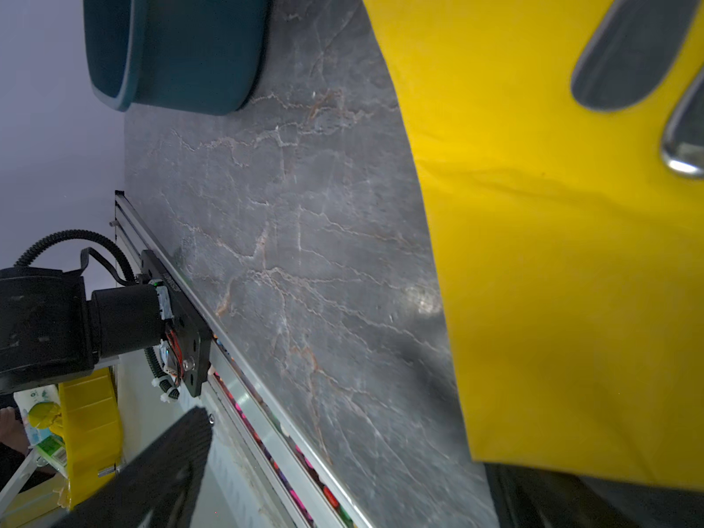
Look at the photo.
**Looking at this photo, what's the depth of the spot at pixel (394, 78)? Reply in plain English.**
The spot at pixel (394, 78) lies at roughly 10.8cm from the camera.

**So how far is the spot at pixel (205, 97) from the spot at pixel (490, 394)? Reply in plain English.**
In the real scene, the spot at pixel (205, 97) and the spot at pixel (490, 394) are separated by 18.4cm, point to point.

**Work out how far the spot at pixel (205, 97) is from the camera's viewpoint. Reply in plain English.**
In this image, the depth of the spot at pixel (205, 97) is roughly 15.7cm.

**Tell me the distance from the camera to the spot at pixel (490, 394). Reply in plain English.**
The distance between the lens and the spot at pixel (490, 394) is 9.1cm.

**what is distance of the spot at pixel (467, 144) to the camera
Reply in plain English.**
The distance from the camera to the spot at pixel (467, 144) is 9.3cm.

